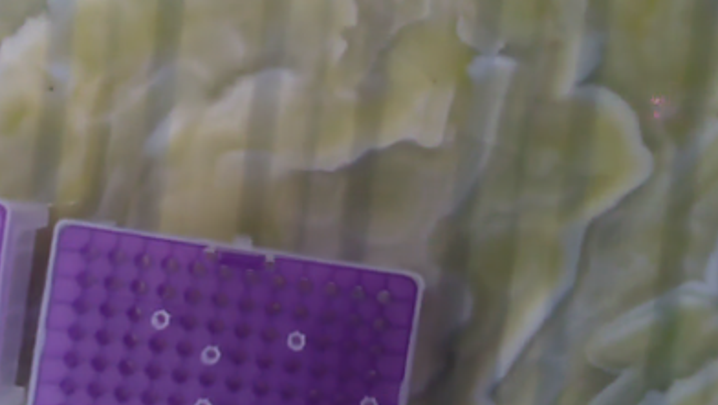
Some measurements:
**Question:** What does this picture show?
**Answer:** It shows a purple rack with rows of holes, partly in view, on a blurry yellow-green and white patterned surface.

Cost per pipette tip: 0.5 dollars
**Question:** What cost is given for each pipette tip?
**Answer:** 0.5 dollars

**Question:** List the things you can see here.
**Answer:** A purple rack with holes, a few white rings in it, part of another purple and pale item, and a patterned surface.

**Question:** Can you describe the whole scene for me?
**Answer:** A purple rack with a grid of round holes and a pale rim sits at the lower left, with a few white rings showing in some of its holes. Part of another purple and pale item is at the left edge. The surface around them has a blurry, marbled pattern in yellow-green, grey and white.

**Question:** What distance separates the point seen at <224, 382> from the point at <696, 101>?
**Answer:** 202 mm

